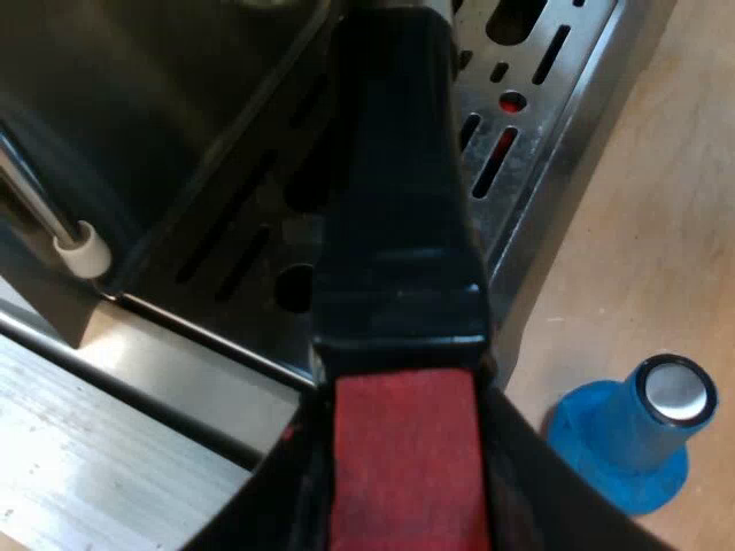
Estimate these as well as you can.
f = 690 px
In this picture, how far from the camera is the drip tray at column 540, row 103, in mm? The depth is 278 mm.
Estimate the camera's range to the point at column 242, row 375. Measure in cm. Maybe 22.5 cm.
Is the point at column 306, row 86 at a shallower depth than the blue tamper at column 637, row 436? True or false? False
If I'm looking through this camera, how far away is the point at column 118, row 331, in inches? I'd say 9.2 in.
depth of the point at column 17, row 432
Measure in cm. I'd say 22.2 cm.
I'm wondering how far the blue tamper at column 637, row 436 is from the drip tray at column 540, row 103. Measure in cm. Just about 13.4 cm.
